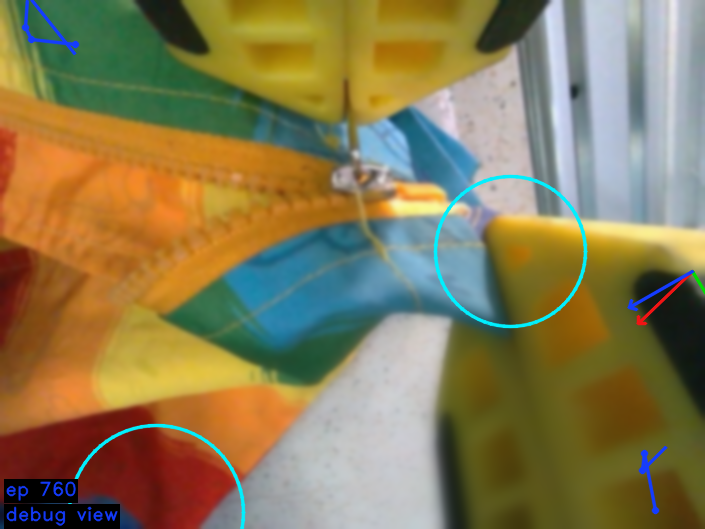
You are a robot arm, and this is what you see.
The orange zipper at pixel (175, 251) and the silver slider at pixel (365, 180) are 3.6 cm apart.
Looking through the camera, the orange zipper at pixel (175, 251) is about 7.5 cm away.
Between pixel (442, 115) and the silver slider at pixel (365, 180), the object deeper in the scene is pixel (442, 115).
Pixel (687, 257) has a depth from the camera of 4.4 cm.
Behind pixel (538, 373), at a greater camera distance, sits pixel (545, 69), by 13.5 cm.
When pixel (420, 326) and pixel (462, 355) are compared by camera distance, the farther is pixel (420, 326).
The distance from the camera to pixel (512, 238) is 7.0 cm.
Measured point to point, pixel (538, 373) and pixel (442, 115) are 15.8 cm apart.
